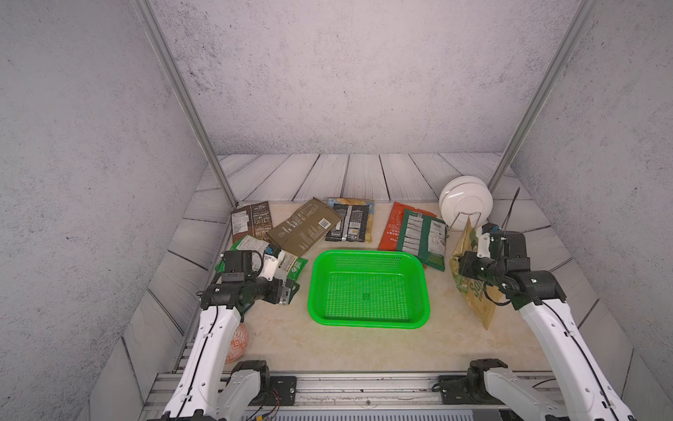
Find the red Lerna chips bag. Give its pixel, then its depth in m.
(389, 241), 1.077 m
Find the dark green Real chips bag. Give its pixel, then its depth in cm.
(423, 235), 108.4 cm
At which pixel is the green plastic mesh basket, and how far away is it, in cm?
(370, 288), 95.0 cm
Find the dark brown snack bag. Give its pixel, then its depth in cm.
(250, 219), 114.9 cm
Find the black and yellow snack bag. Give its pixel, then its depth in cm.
(356, 214), 112.5 cm
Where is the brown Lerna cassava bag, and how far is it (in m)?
(298, 232), 1.088 m
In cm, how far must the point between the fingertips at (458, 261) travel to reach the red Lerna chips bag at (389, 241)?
34.9
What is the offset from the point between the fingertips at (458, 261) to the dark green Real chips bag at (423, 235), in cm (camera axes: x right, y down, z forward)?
-0.5, -5.8, 32.3
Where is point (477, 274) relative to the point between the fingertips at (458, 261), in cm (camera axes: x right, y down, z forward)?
-0.8, 1.4, -12.6
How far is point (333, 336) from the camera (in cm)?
84.7
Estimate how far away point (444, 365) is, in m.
0.795
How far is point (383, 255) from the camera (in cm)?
93.6
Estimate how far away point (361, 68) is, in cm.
84.5
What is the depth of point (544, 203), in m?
0.901
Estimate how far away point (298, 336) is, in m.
0.853
